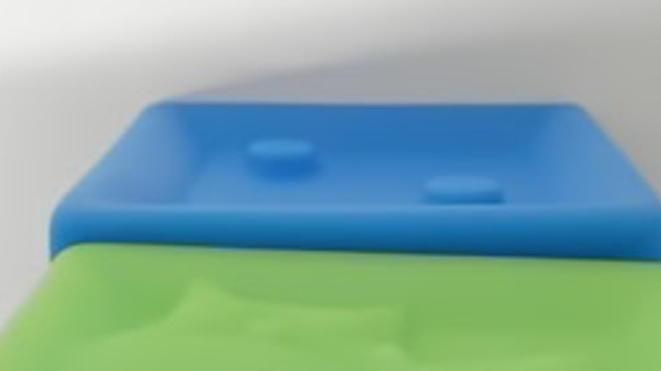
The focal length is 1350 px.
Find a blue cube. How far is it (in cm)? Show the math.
Pixel: (214, 174)
Edges: (89, 175), (646, 183)
Span in the image = sqrt((646 - 89)^2 + (183 - 175)^2) = 557 px
True span: about 5.1 cm
Distance from the camera = focal length * true span / span in the image = 1350 * 5.1 / 557 = 12.4 cm
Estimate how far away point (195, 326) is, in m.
0.096
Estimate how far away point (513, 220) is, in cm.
11.3
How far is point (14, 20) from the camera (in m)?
0.155
